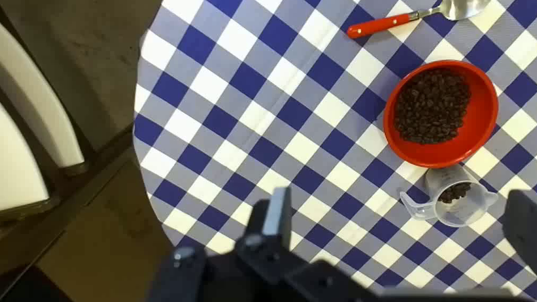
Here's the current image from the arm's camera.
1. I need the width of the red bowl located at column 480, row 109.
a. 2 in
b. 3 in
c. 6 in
c
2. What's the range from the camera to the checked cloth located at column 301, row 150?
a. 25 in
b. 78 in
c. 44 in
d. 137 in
a
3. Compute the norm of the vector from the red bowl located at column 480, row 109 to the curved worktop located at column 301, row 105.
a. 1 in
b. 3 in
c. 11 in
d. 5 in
c
